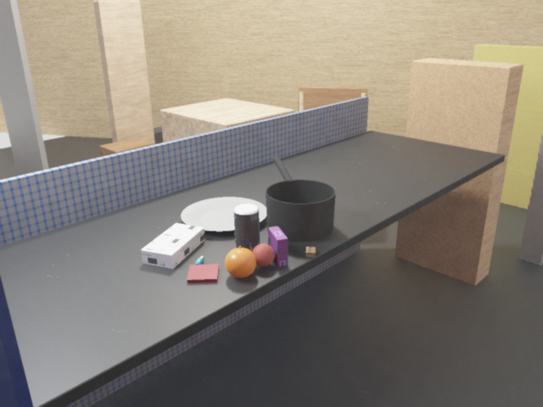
### Compute the depth of the pot at [300, 215] in camera coordinates. In meters, please. Reply in plain English.
The camera's distance to the pot at [300, 215] comes out to 1.33 m.

### Looking at this photo, what's the depth of the box at [278, 245]? In meters, please. Reply in plain English.
The photo places the box at [278, 245] at a depth of 1.21 m.

### Order pixel [437, 344] and pixel [314, 191] by distance to the camera: which is closest? Reply in plain English.
Checking pixel [437, 344] against pixel [314, 191], the one with less depth is pixel [314, 191].

### The ball at [263, 254] vs pixel [222, 346], which is nearer the lens? Reply in plain English.
Of the ball at [263, 254] and pixel [222, 346], the camera is closer to the ball at [263, 254].

### Find the real distance, not the image one, between the ball at [263, 254] and pixel [314, 191]. In meters, please. Reply in plain English.
The ball at [263, 254] and pixel [314, 191] sit about 0.37 m from each other.

### Tell me the distance between the camera and pixel [285, 221]. In meters, please. Reply in plain English.
Looking through the camera, pixel [285, 221] is about 1.35 m away.

### Which one's nearer, pixel [185, 245] or pixel [105, 307]? Reply in plain English.
Out of pixel [185, 245] and pixel [105, 307], closest to the camera is pixel [105, 307].

